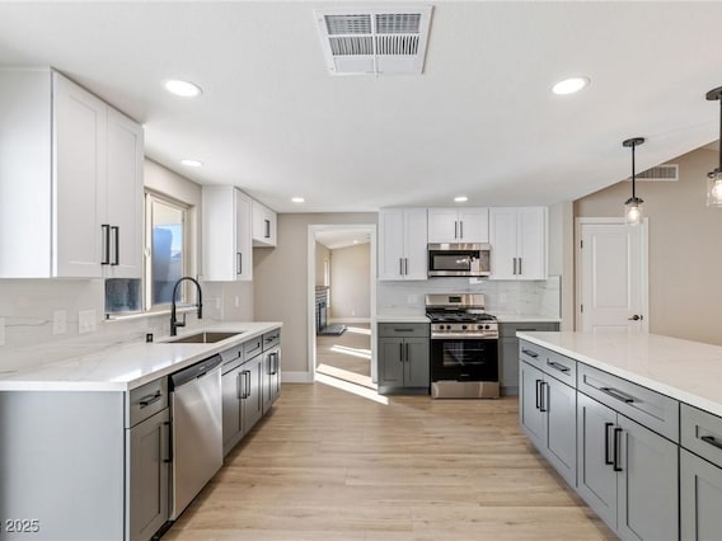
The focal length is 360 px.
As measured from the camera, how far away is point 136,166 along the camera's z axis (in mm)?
2215

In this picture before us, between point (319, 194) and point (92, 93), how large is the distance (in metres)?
2.28

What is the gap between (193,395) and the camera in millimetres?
2160

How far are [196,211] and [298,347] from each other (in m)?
2.29

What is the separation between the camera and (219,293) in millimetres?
3889

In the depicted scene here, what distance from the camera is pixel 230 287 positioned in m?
4.15

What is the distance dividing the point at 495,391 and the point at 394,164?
2914mm

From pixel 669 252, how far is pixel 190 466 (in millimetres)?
5318

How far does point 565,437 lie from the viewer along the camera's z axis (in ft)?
7.38

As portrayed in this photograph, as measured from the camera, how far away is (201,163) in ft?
9.59

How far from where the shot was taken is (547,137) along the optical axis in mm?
2339

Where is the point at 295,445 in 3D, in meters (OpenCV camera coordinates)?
(-0.55, 1.47, 3.06)

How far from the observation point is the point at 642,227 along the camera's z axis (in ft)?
13.8

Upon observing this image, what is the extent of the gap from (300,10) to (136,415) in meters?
1.81

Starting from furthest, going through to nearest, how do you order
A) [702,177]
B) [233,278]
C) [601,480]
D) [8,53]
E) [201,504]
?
[702,177] → [233,278] → [201,504] → [601,480] → [8,53]

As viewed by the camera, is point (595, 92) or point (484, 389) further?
point (484, 389)

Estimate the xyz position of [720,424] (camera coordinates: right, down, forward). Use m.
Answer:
(1.23, 0.53, 1.19)

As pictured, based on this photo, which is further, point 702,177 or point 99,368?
point 702,177

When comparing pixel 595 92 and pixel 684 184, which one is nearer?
pixel 595 92

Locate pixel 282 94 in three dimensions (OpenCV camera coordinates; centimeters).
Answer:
(-39, -87, 180)

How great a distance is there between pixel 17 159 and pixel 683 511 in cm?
315

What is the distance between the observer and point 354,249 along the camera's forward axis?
12.3 metres

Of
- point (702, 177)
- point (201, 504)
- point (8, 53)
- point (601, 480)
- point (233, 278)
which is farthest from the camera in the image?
point (702, 177)
